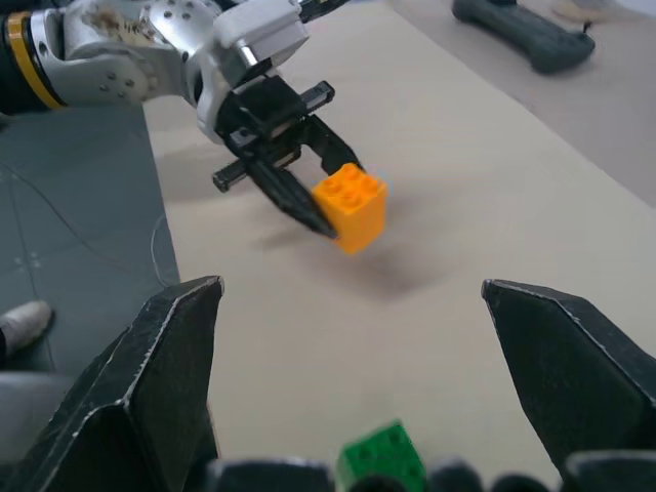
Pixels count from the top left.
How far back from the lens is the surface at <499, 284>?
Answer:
0.097 metres.
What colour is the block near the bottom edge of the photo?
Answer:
Green
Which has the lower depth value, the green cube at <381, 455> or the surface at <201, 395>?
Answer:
The surface at <201, 395>.
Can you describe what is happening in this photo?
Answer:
A robot arm with a black gripper is holding a toy block above a pale tabletop. Another toy block is near the bottom edge, between the dark jaws of the gripper the camera looks past. Grey floor and part of a shoe are visible on the left.
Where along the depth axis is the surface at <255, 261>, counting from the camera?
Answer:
0.290 metres.
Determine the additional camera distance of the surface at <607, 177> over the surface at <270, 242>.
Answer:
0.065 metres.
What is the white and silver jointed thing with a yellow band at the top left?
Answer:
It is a robot arm.
